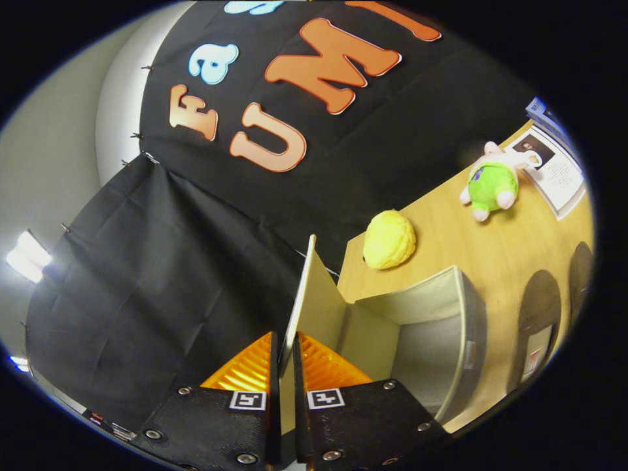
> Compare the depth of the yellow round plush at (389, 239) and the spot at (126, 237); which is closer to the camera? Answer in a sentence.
Of the yellow round plush at (389, 239) and the spot at (126, 237), nearest the camera position is the yellow round plush at (389, 239).
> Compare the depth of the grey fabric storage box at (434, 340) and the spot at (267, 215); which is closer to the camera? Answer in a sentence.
Of the grey fabric storage box at (434, 340) and the spot at (267, 215), nearest the camera position is the grey fabric storage box at (434, 340).
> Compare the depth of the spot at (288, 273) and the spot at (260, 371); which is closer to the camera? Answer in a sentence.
Of the spot at (288, 273) and the spot at (260, 371), nearest the camera position is the spot at (260, 371).
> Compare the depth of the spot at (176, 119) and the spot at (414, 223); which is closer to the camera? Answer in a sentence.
Of the spot at (176, 119) and the spot at (414, 223), nearest the camera position is the spot at (414, 223).
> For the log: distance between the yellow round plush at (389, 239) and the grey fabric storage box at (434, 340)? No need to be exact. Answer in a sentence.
The yellow round plush at (389, 239) and the grey fabric storage box at (434, 340) sit about 12in from each other.
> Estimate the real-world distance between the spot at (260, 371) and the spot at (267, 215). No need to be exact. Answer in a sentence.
A string stretched from the spot at (260, 371) to the spot at (267, 215) would measure 41in.
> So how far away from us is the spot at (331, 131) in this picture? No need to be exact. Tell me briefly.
The depth of the spot at (331, 131) is 26in.
